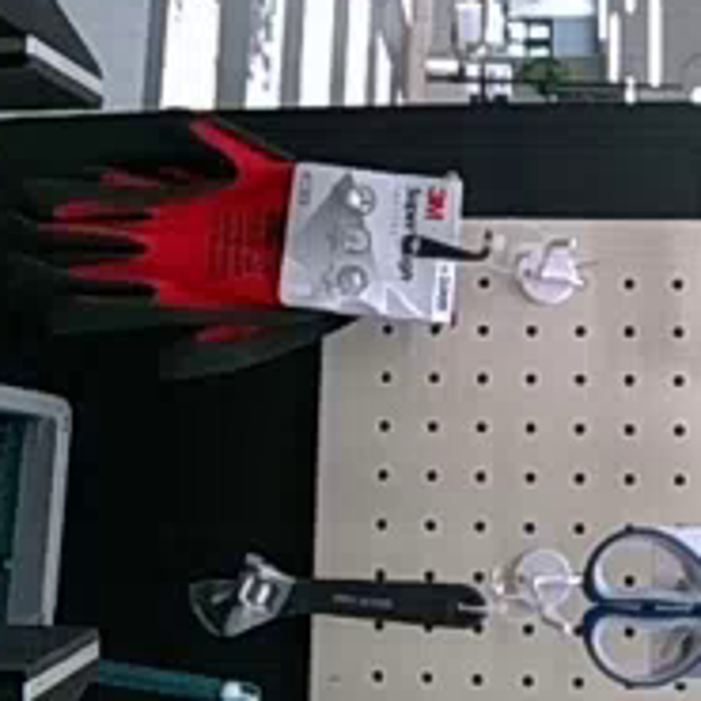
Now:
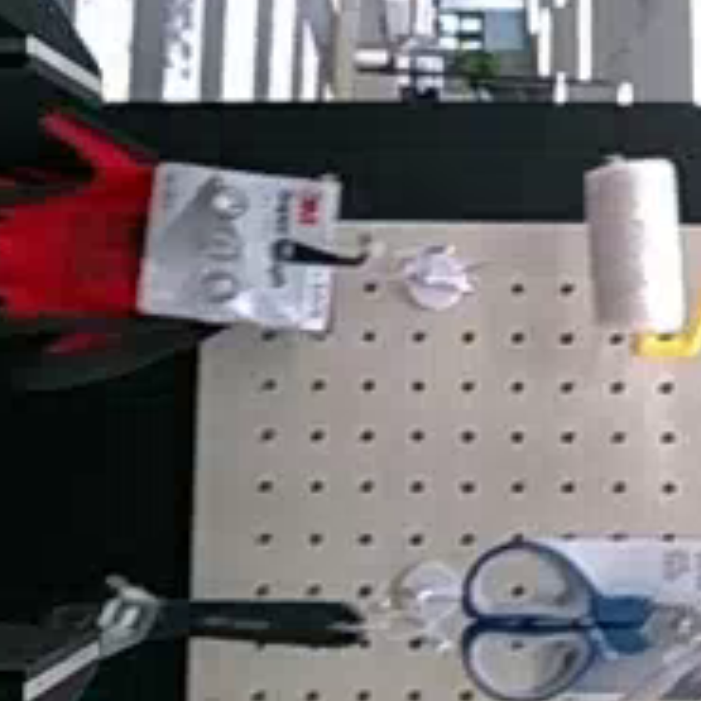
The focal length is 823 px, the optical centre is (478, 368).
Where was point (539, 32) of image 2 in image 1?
[609, 37]
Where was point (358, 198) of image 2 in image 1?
[477, 196]
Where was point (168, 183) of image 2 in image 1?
[305, 182]
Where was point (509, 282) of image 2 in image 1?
[621, 277]
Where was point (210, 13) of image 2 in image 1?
[290, 25]
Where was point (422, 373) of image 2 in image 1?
[536, 366]
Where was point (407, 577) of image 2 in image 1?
[520, 564]
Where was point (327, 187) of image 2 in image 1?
[453, 184]
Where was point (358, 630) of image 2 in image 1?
[478, 612]
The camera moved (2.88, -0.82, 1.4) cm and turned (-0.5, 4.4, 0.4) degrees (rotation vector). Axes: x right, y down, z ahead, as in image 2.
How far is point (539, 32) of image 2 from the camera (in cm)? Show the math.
Match in image 1: (609, 37)
Lens distortion: small
Without the rotation = (609, 37) rotated by (0.5, -4.4, -0.4) degrees = (543, 31)
Shift in x = 543 − 539 = 4 px, too small to triangulate
Estimated depth ≈ 354.1 cm
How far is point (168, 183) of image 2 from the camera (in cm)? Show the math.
Match in image 1: (305, 182)
Lens distortion: small
Without the rotation = (305, 182) rotated by (0.5, -4.4, -0.4) degrees = (236, 172)
Shift in x = 236 − 168 = 68 px
Pixels from centre = 236 − 478 = -242 px
Depth = (focal length × move right − pixels from centre × move ahead) ÷ shift = (823 × 2.88 − (-242) × 1.4) ÷ 68 = (2370.24 − (-338.8)) ÷ 68 = 2709.04 ÷ 68 = 39.8 cm
